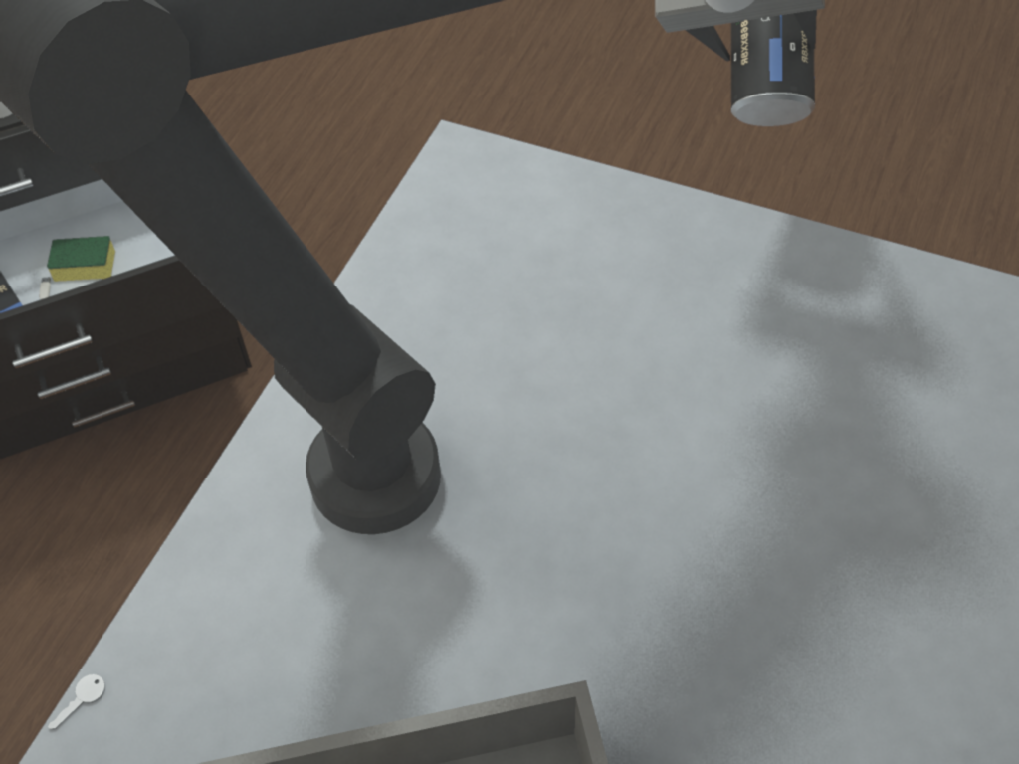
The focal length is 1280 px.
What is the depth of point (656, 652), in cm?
100.9
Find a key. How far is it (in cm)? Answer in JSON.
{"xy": [84, 695], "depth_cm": 99.9}
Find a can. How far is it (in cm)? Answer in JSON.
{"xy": [771, 72], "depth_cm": 111.9}
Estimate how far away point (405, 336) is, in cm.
120.5
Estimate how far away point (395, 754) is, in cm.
92.5
